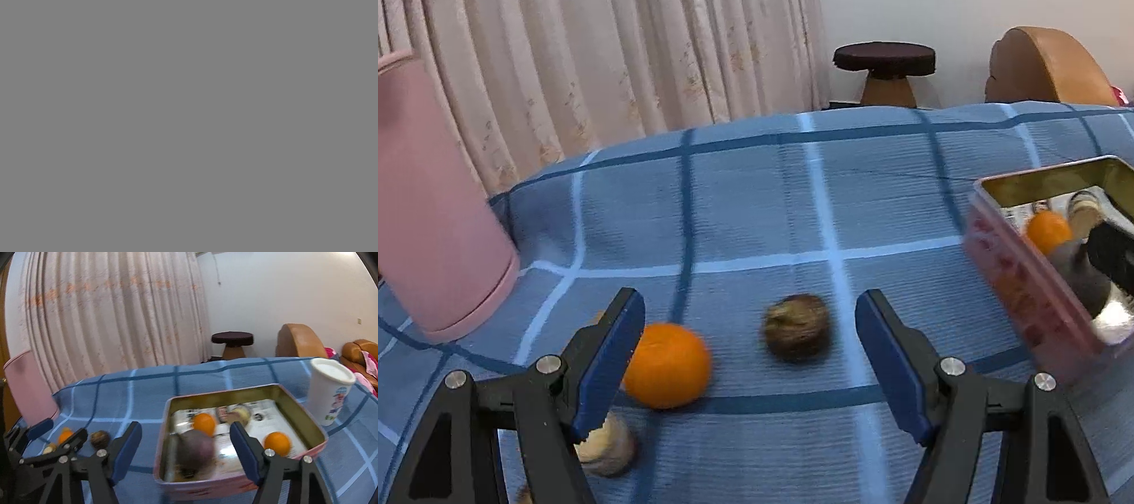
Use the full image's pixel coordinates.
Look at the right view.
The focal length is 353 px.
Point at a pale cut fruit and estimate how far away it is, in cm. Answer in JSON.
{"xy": [608, 448], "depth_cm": 11.4}
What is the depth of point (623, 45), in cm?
105.8
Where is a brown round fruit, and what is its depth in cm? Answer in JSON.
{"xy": [797, 333], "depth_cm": 16.5}
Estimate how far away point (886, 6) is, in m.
1.994
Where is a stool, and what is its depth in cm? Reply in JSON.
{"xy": [885, 73], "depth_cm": 179.5}
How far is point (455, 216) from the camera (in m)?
0.206
